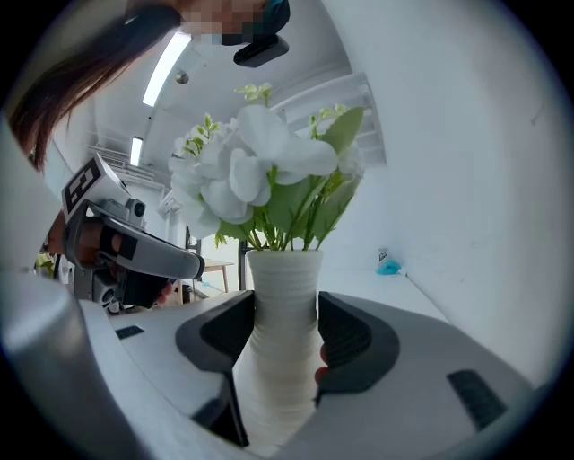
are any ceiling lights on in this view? Yes, there are lit strip lights on the ceiling.
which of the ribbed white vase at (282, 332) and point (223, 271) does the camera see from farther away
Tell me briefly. Point (223, 271) is the farther one.
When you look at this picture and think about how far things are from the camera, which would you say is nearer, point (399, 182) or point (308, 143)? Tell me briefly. Point (308, 143) is closest.
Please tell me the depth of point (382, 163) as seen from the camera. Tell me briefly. Depth: 0.814 m.
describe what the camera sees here A gripper's dark jaws are around a white vase of white flowers and green leaves in a bright white room, with a second gripper device at left and a person with long hair leaning in from above.
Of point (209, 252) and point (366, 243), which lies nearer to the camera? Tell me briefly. The nearer one is point (366, 243).
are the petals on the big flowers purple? No, they're white.
